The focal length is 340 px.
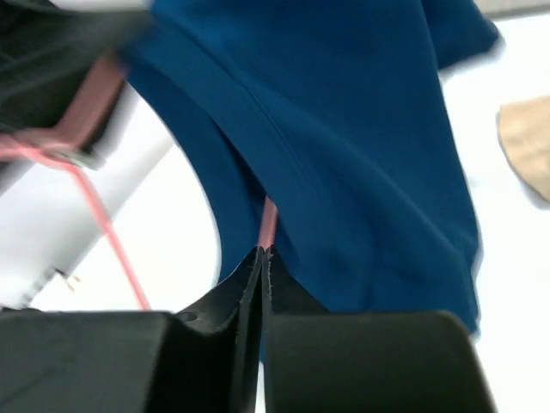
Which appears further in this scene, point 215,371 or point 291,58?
point 291,58

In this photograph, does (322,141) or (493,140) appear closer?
(322,141)

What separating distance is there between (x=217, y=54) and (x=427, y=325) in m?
0.14

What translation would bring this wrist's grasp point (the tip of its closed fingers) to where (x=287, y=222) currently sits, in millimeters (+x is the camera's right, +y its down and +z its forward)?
(10, -13, 16)

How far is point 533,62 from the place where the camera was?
420mm

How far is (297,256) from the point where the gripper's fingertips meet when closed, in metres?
0.03

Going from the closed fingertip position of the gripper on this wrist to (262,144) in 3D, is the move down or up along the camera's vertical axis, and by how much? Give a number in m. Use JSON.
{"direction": "up", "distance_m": 0.049}

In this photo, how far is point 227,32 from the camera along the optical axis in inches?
5.97

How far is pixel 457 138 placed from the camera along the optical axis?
0.41 metres

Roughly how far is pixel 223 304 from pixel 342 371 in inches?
2.27

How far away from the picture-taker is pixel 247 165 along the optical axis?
0.535 feet

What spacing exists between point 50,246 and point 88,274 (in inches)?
6.69

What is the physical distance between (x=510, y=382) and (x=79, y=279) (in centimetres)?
67.1

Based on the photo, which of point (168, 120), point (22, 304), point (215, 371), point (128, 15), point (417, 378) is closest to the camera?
point (417, 378)

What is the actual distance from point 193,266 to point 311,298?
0.44 m

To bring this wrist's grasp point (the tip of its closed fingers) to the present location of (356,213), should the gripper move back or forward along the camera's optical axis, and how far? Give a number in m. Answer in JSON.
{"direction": "forward", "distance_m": 0.034}

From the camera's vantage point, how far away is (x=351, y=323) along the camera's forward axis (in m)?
0.03

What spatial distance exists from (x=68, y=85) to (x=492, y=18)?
0.61 m

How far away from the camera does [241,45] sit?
15.4 centimetres

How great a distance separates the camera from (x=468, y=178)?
0.37 meters

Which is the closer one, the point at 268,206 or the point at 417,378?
the point at 417,378

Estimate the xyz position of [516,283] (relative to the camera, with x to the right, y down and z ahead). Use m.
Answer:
(0.203, 0.063, 0.285)

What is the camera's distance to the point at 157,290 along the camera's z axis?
509mm

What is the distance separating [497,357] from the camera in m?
0.26

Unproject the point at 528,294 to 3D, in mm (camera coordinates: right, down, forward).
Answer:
(207, 70, 276)

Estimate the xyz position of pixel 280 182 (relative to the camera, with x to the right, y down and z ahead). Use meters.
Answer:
(0.002, -0.012, 0.160)

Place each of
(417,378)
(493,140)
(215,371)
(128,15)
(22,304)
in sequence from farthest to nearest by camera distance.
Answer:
(22,304)
(493,140)
(128,15)
(215,371)
(417,378)
